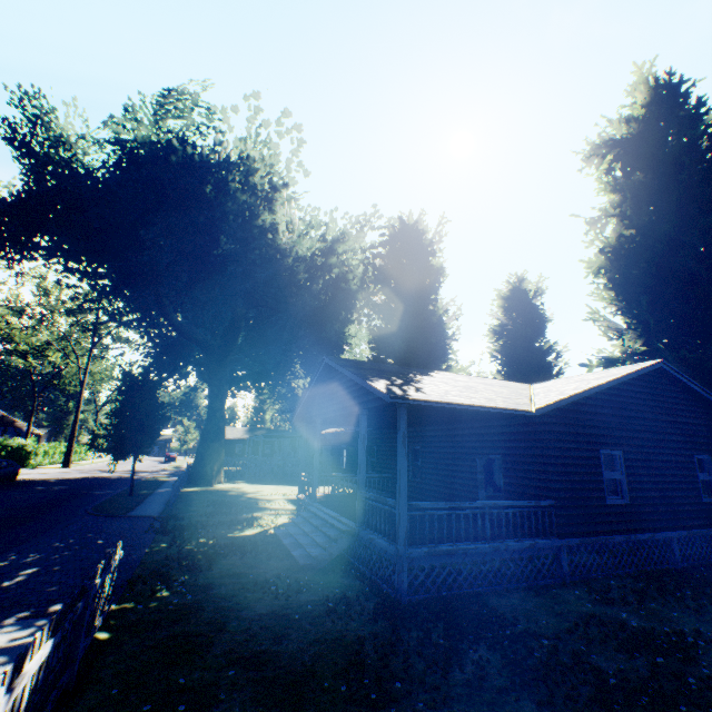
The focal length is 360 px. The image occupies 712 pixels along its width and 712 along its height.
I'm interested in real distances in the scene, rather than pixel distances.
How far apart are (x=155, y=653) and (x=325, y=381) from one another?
10479 millimetres

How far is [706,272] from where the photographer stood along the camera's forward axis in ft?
55.3

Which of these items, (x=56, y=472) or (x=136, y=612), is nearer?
(x=136, y=612)

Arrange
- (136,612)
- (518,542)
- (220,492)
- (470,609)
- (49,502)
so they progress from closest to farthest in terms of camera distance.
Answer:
1. (136,612)
2. (470,609)
3. (518,542)
4. (49,502)
5. (220,492)

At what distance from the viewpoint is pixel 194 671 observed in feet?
17.1

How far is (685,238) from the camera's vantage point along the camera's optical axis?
690 inches

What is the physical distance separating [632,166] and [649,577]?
68.1 ft

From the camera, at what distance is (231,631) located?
21.0ft

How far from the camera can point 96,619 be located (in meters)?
5.92

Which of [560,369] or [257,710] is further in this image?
[560,369]

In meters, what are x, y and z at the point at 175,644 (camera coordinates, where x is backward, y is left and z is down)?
(-5.90, 3.00, 4.78)

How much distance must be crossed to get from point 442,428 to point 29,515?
17968 mm

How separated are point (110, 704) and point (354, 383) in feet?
29.2

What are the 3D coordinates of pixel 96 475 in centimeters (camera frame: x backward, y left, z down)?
(-3344, 2440, 1123)

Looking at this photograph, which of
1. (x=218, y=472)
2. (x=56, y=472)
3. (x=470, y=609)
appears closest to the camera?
(x=470, y=609)

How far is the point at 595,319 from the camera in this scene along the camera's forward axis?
68.8ft

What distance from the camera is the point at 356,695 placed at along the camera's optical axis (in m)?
4.84

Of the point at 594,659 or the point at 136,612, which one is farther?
the point at 136,612

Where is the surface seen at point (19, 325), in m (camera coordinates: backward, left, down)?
(-51.41, 48.59, -4.42)

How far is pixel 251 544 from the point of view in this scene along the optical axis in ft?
39.7

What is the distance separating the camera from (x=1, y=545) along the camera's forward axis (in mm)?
10781

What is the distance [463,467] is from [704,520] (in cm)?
820

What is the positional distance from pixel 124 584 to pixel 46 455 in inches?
1819
